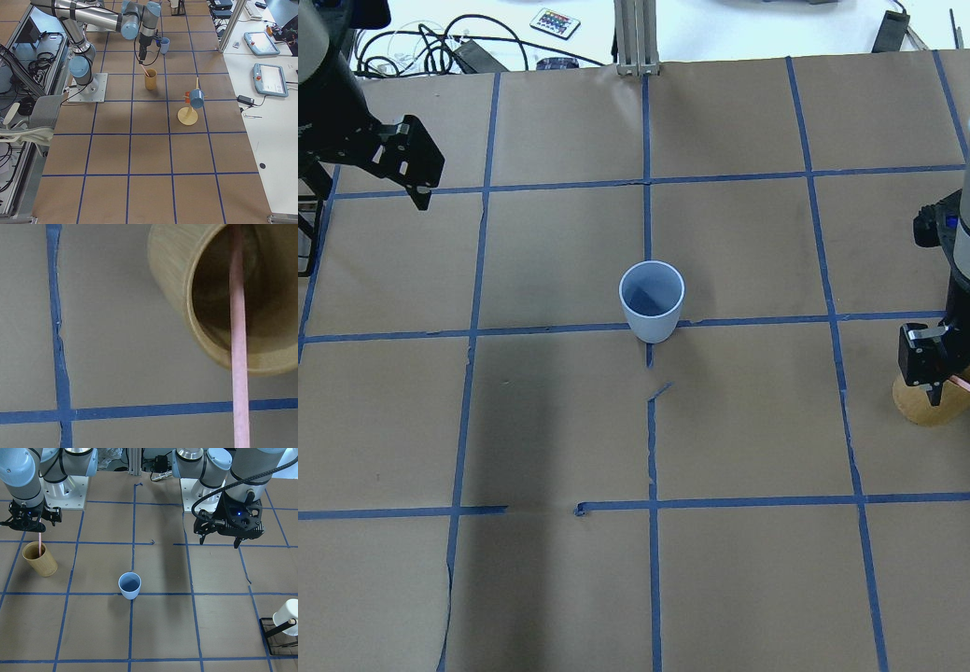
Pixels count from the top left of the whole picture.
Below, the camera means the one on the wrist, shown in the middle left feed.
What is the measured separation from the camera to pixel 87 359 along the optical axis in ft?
1.073

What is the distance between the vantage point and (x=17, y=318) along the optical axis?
1.022 feet

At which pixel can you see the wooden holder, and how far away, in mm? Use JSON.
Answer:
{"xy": [169, 248], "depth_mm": 227}

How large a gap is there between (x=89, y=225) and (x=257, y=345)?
142mm

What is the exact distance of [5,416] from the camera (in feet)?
1.094

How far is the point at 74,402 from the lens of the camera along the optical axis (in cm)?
33.7

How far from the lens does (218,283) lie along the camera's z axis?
1.004 ft

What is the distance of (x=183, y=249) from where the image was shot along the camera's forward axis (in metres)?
0.199

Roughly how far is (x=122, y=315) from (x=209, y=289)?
65 mm

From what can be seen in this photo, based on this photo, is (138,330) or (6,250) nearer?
(6,250)

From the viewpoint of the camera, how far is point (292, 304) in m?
0.240

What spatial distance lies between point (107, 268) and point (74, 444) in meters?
0.142

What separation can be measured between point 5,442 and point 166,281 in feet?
0.640

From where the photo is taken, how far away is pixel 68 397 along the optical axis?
1.098 ft

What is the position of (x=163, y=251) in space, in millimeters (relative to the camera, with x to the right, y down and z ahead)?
(8, -46, 243)

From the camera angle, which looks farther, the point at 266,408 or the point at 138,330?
the point at 266,408

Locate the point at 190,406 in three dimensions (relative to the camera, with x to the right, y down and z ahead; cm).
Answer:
(3.3, 5.7, 35.0)

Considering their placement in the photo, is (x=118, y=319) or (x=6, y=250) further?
(x=118, y=319)

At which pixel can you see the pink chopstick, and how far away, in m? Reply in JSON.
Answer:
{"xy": [237, 426], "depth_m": 0.195}
